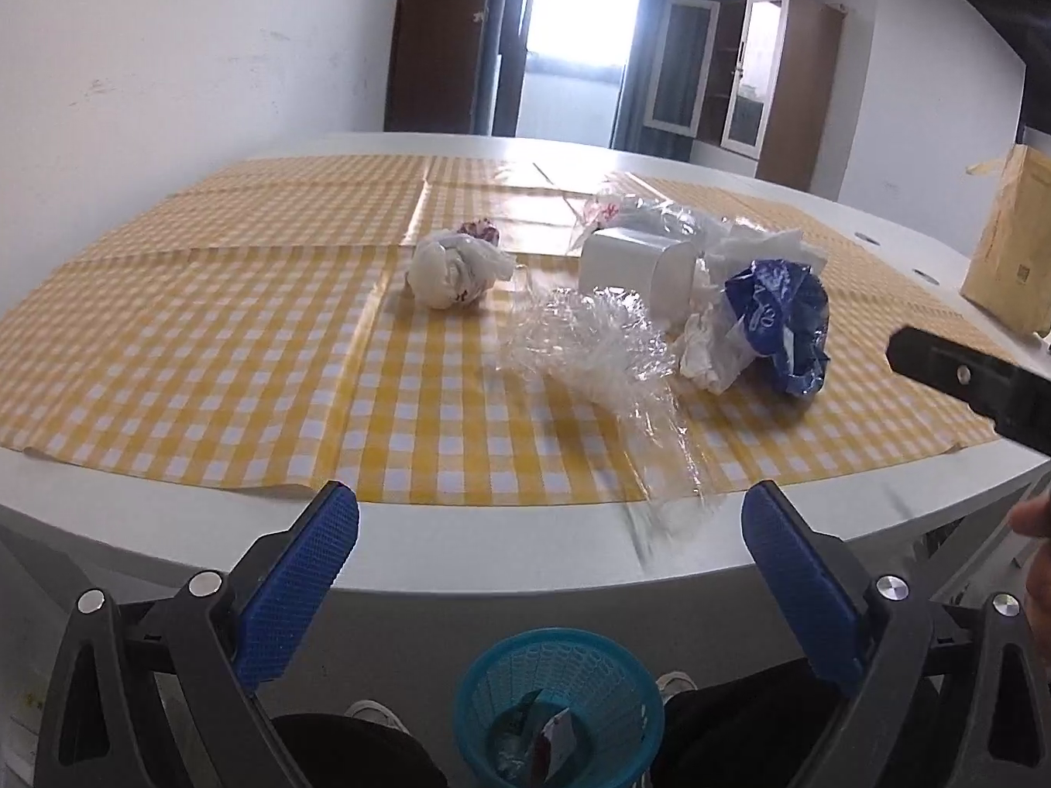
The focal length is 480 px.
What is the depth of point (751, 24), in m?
2.227
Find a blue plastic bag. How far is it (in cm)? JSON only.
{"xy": [783, 321], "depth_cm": 24.2}
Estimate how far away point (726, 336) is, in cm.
25.9
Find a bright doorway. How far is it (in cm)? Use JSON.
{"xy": [582, 23], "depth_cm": 297.6}
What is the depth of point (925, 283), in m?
0.660
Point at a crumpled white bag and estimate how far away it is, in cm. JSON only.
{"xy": [454, 271], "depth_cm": 28.9}
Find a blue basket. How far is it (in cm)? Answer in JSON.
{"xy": [558, 716], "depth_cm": 58.4}
